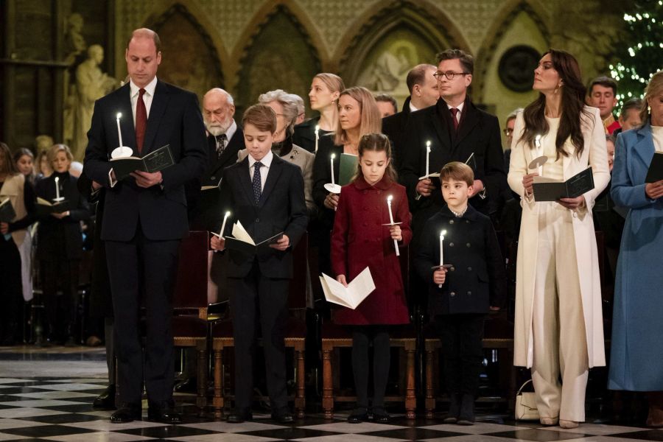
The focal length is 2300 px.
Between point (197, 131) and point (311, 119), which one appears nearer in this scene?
point (197, 131)

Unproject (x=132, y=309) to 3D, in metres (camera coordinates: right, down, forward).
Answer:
(-1.01, 0.45, 11.61)

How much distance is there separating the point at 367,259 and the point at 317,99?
265 cm

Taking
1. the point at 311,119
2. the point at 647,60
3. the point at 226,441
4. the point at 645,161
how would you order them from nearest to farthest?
the point at 226,441, the point at 645,161, the point at 311,119, the point at 647,60

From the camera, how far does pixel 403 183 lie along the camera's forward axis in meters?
13.1

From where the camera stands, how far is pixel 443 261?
12023mm

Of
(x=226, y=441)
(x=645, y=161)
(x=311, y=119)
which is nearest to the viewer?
(x=226, y=441)

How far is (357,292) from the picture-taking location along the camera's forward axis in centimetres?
1195

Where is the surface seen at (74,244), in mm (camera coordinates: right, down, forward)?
(-2544, 237, 22750)

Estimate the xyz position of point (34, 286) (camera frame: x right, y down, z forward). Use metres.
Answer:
(-3.04, 0.67, 23.48)

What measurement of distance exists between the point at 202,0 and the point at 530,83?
4.86 metres

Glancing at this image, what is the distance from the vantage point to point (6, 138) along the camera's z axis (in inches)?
1219

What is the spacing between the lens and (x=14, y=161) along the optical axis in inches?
912

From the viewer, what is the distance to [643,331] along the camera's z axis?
1202cm

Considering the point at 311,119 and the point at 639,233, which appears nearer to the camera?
the point at 639,233

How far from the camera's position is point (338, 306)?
12203 millimetres

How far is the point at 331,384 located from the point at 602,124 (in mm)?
2022

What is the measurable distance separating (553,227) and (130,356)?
2302 mm

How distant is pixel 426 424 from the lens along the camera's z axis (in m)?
11.7

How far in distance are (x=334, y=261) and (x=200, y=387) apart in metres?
1.14

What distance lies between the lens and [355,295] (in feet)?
39.1

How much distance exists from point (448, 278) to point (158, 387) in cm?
162
